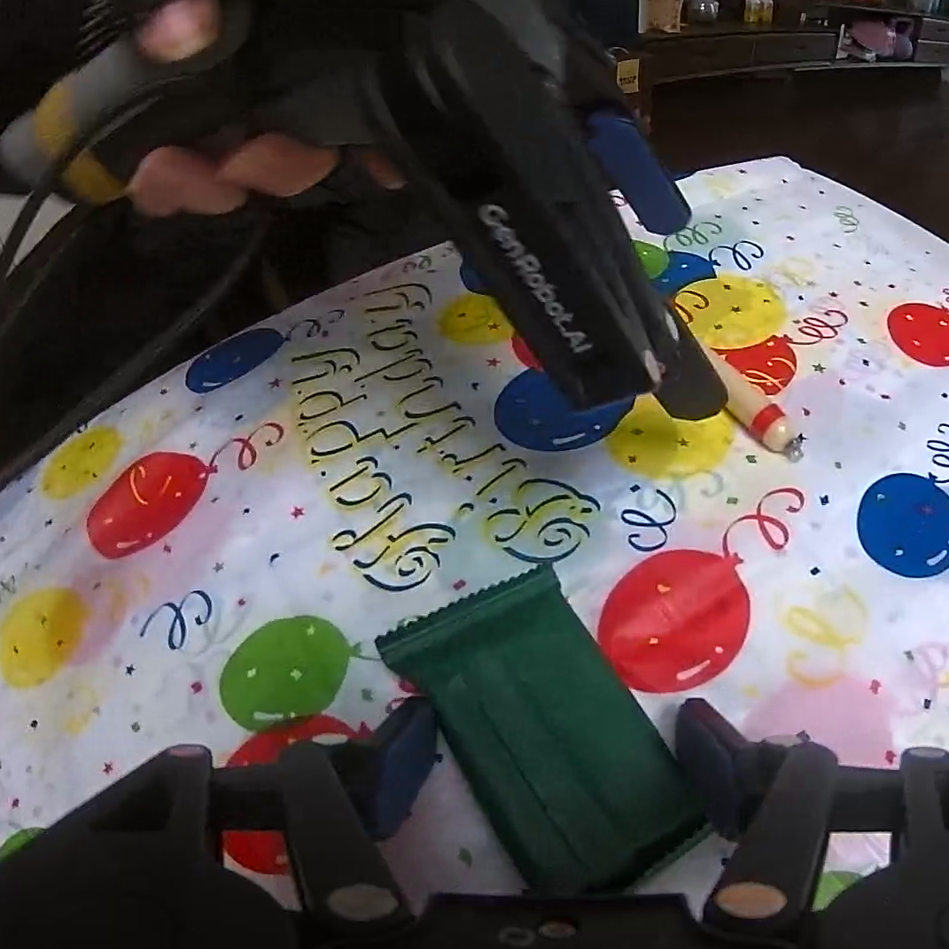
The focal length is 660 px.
> Estimate depth: the sausage stick located at (760, 407). Roughly is fine.
about 21 centimetres
> Could you estimate how far the dark green snack packet located at (547, 735) is from the camera? Roughly is fine.
about 15 centimetres
> need width of the dark green snack packet located at (547, 735)
Roughly is fine.
about 4 centimetres
